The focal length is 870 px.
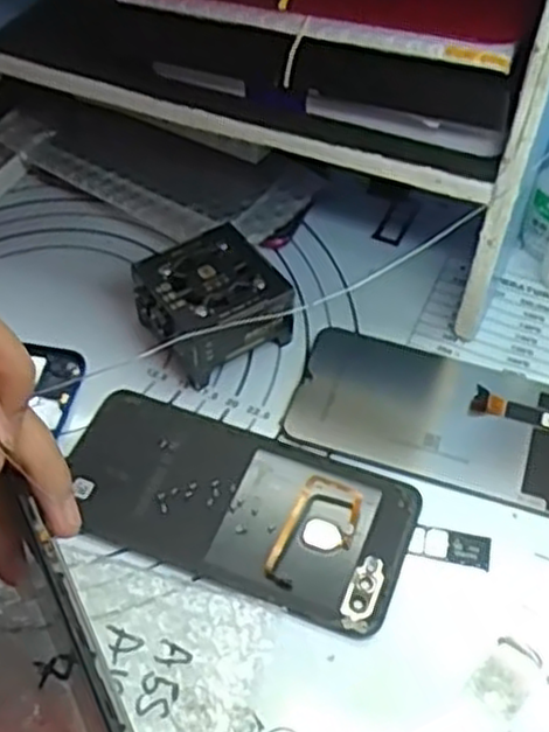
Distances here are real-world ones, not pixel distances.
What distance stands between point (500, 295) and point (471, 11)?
157mm

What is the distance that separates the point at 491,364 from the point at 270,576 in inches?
6.04

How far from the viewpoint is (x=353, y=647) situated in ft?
1.096

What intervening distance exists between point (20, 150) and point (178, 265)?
13.8 cm

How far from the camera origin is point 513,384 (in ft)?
1.351

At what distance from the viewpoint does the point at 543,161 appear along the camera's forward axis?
43.5 centimetres

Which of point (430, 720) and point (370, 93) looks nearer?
point (430, 720)

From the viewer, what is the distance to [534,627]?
34.0 centimetres

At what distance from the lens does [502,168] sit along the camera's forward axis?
1.160 ft

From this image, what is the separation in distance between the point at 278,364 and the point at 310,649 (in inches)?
5.55

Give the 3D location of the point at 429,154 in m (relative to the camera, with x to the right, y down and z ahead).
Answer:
(0.065, -0.088, 0.366)

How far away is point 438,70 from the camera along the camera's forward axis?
1.114 ft

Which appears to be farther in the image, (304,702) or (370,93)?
(370,93)

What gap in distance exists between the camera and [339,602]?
1.128 ft

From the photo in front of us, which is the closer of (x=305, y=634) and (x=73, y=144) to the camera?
(x=305, y=634)

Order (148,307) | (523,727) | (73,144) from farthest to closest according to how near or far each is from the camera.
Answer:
(73,144), (148,307), (523,727)

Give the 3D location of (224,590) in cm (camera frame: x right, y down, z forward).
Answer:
(-2.0, 8.9, 34.4)

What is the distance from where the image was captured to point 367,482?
1.243ft

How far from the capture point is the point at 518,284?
45.5cm

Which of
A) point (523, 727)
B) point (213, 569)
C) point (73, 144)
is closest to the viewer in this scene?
point (523, 727)

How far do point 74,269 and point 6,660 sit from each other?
211 millimetres

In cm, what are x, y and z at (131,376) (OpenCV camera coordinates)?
(-6.7, 0.5, 40.8)

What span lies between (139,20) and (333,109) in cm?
9.0
